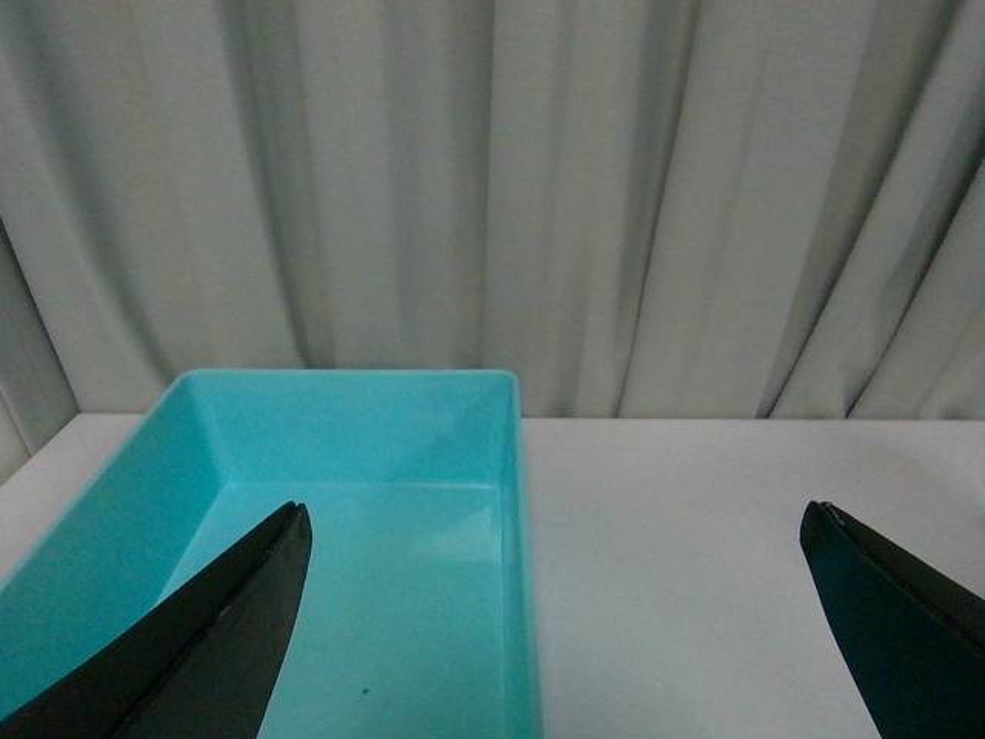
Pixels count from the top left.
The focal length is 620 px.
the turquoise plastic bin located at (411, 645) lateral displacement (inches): left 2.2
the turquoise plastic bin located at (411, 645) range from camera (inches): 14.5
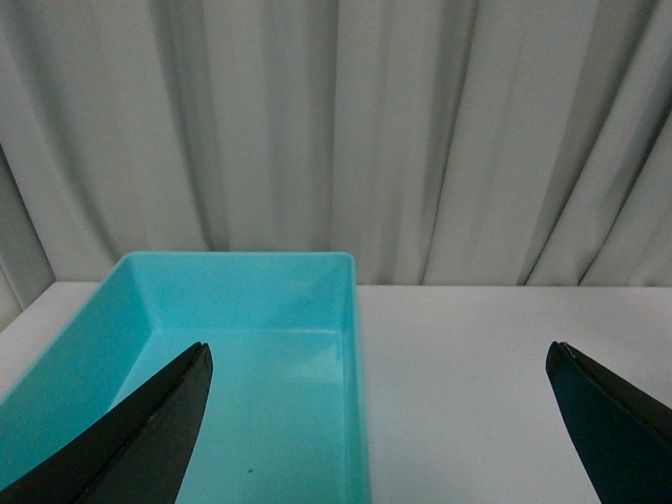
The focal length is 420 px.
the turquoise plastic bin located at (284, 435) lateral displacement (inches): left 2.2
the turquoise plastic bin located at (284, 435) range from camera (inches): 14.7
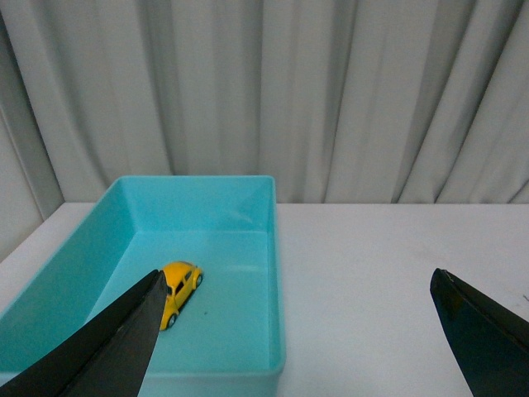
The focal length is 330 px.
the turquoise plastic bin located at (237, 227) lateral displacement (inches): left 2.1
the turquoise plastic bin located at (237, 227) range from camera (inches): 21.5
